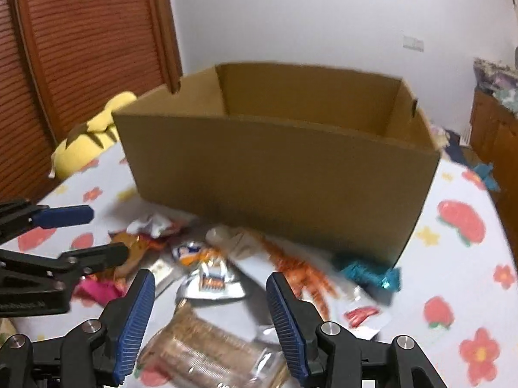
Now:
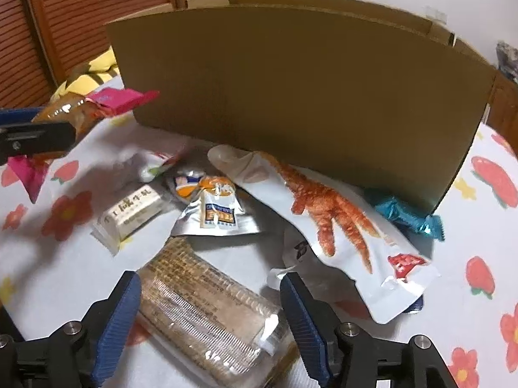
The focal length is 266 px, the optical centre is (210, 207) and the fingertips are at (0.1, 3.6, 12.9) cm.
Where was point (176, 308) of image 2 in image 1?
[192, 358]
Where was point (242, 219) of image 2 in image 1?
[230, 285]
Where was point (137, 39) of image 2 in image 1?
[140, 132]
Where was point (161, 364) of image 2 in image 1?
out of view
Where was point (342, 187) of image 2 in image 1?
[313, 257]
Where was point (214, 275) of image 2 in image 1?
[216, 331]
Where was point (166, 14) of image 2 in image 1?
[166, 117]
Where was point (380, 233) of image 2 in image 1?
[340, 294]
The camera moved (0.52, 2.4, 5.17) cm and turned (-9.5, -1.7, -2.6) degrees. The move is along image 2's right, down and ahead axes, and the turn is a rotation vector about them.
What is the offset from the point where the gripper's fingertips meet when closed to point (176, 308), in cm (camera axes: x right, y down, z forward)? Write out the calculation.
Match in image 1: (192, 358)
Lens distortion: too large to triangulate
Depth ~ 11.9 cm
Right of the camera ~ -1.6 cm
Down from the camera ~ 4.8 cm
From the fingertips = (right, down, depth) - fingertips = (-1.6, 4.8, 11.9) - (0.1, 3.6, 12.9) = (-1.7, 1.2, -1.0) cm
Is that point where the fingertips would close? yes
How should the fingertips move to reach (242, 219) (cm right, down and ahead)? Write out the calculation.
Match in image 1: (230, 285)
Lens distortion: too large to triangulate
Depth ~ 16.8 cm
Right of the camera = (x - centre x) * depth / focal length = (242 - 210) * 16.8 / 266 = 2.0 cm
Down from the camera = (y - centre y) * depth / focal length = (219 - 207) * 16.8 / 266 = 0.8 cm
From the fingertips = (right, down, depth) - fingertips = (2.0, 0.8, 16.8) - (0.1, 3.6, 12.9) = (1.9, -2.8, 3.9) cm
Is that point where the fingertips would close? no
